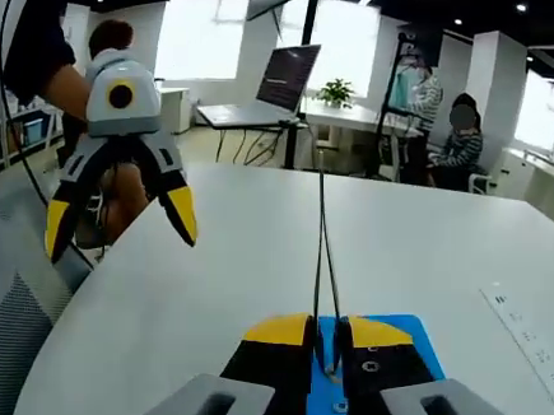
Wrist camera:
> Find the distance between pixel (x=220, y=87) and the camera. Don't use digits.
four hundred thirteen centimetres
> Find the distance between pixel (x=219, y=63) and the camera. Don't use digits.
three hundred ninety-seven centimetres
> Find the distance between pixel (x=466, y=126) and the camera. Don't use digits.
one hundred sixty-one centimetres
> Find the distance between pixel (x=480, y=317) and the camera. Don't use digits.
twenty-six centimetres
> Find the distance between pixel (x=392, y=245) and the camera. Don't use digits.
forty-three centimetres
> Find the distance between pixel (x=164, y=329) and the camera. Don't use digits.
twenty-five centimetres
